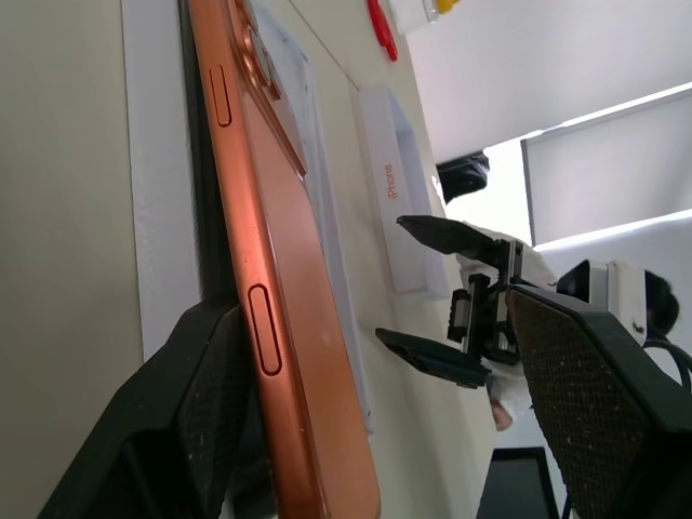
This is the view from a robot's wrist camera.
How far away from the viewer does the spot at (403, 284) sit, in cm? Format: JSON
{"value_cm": 34.3}

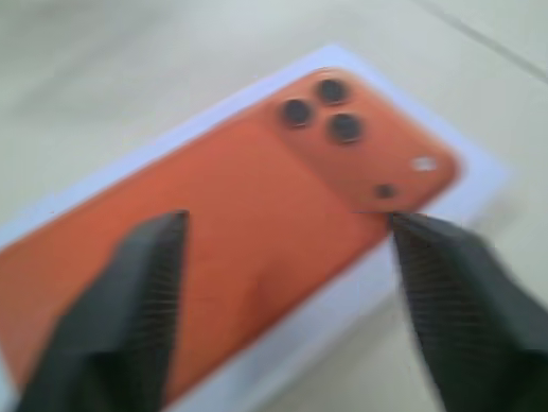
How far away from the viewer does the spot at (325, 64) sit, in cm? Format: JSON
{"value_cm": 20.9}

